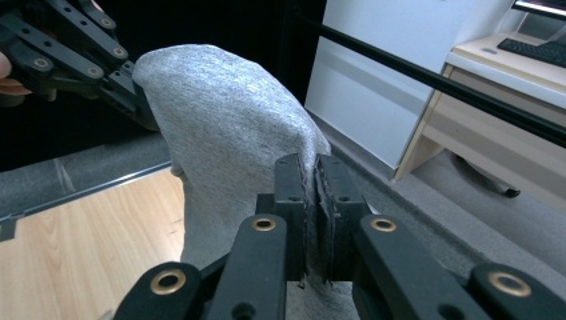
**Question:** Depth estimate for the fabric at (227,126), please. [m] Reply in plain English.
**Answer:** The fabric at (227,126) has a depth from the camera of 0.11 metres.

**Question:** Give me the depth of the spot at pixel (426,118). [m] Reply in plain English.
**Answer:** The camera sees the spot at pixel (426,118) at a depth of 1.35 metres.

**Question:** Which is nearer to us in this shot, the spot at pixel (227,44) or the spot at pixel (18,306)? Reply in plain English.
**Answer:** Looking at the spot at pixel (227,44) and the spot at pixel (18,306), what sits nearer the lens is the spot at pixel (18,306).

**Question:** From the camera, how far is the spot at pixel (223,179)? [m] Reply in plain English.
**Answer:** In camera coordinates, the spot at pixel (223,179) has a depth of 0.13 metres.

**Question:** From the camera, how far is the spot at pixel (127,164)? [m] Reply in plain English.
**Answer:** The distance from the camera to the spot at pixel (127,164) is 1.47 metres.

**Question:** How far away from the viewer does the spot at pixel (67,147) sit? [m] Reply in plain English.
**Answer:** The spot at pixel (67,147) appears at a camera distance of 1.37 metres.

